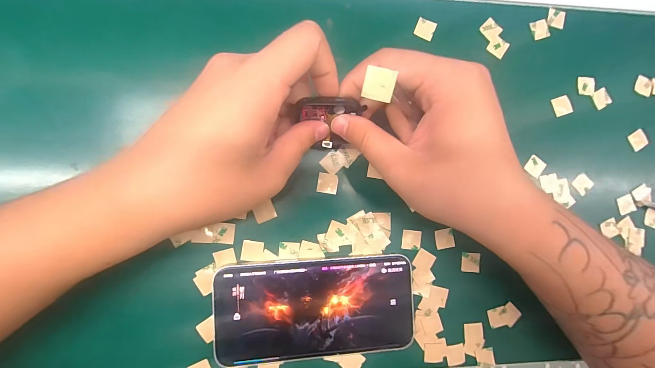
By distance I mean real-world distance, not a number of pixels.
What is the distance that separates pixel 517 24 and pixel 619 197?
0.17m

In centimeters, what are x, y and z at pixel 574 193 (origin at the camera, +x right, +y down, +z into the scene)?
(20.8, 0.8, 25.6)

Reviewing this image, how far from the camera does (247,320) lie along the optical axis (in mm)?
215

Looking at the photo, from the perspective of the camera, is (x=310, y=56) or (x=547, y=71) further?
(x=547, y=71)

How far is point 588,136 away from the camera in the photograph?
0.26 m

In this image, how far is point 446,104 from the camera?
15.0 cm

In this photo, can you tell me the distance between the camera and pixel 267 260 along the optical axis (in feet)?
0.73

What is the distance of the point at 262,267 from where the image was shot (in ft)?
0.72

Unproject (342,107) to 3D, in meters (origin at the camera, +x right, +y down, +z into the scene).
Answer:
(0.009, -0.048, 0.192)

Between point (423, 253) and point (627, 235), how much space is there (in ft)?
0.59

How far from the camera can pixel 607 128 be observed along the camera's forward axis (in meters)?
0.27

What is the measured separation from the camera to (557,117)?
25.8 cm

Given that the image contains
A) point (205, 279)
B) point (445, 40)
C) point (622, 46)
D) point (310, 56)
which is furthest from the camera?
point (622, 46)

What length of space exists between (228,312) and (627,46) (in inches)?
15.93

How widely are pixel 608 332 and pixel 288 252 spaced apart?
0.670ft

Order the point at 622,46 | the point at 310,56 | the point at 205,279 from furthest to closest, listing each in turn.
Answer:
the point at 622,46, the point at 205,279, the point at 310,56

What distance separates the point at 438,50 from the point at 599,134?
0.523ft

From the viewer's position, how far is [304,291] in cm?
22.1

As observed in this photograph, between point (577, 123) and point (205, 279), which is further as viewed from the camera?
point (577, 123)

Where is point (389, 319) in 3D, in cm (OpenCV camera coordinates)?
(4.6, 10.1, 22.7)

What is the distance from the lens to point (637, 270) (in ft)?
0.57

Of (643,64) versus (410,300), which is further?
(643,64)

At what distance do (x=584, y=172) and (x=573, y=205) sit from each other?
0.03 metres
